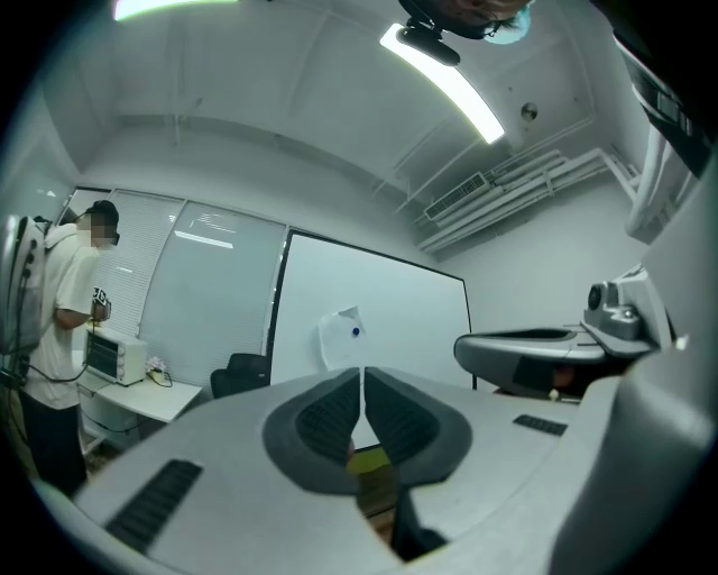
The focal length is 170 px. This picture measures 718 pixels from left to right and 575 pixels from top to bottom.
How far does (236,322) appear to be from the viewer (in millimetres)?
1166

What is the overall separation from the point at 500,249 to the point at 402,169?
1753 mm

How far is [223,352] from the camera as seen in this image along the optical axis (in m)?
1.06

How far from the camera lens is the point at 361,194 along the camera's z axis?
7.354ft

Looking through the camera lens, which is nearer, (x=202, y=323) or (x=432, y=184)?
(x=202, y=323)

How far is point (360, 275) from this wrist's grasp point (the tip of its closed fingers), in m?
0.64

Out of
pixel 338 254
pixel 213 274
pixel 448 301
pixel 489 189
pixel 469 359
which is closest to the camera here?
pixel 469 359

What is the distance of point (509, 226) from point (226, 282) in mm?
3356

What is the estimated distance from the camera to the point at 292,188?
1.70 metres

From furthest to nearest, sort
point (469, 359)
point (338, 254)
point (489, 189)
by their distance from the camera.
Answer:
point (489, 189)
point (338, 254)
point (469, 359)

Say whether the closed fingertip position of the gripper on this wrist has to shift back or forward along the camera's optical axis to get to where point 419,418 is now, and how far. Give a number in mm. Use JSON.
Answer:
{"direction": "back", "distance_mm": 55}

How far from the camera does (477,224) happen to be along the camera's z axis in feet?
6.19

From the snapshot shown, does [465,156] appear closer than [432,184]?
Yes

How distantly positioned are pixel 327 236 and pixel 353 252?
1.15m

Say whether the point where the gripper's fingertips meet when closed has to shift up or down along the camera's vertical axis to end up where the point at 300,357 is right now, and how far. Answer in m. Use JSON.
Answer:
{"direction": "down", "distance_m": 0.196}

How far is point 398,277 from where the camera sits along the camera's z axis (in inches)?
33.01

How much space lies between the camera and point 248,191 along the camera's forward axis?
1.43 meters

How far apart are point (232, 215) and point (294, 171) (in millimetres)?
942

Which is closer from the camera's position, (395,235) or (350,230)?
(350,230)

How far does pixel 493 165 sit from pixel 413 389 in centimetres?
285.0

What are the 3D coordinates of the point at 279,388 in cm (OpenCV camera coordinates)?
(-3.7, 4.8, 6.8)

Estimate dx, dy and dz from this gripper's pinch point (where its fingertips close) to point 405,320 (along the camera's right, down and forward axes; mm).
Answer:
(216, 115, 670)

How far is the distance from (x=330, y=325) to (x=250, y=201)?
1609 millimetres

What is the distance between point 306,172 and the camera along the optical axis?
1.85 metres

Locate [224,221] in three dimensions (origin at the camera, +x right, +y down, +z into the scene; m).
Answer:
(-1.236, -0.588, 1.273)

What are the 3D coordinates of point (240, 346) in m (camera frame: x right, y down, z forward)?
(-0.938, 0.488, 1.145)

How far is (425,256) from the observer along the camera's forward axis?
8.811 ft
